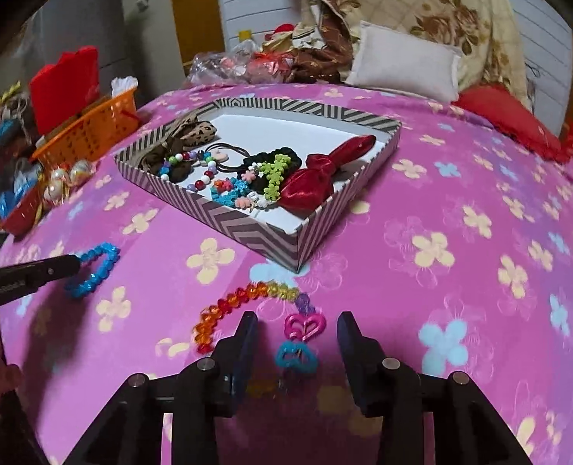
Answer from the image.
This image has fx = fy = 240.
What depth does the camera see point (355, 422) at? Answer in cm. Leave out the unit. 8.6
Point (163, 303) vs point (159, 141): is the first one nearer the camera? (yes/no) Yes
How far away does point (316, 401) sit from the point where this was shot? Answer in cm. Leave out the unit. 9.7
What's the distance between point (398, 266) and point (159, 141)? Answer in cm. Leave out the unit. 38.1
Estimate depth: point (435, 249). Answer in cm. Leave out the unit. 15.7
